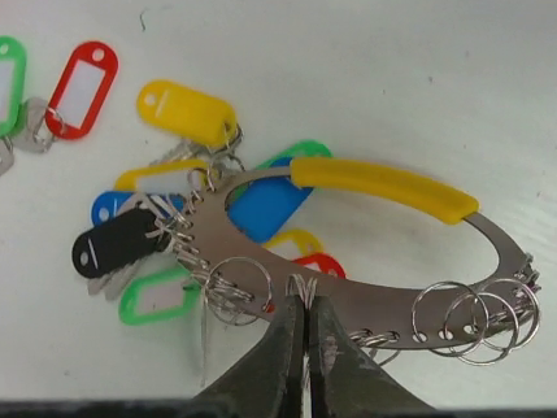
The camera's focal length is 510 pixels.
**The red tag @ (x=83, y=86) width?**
2.3 centimeters

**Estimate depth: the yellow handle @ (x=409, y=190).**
20.0 centimeters

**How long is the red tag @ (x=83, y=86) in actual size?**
4.9 centimeters

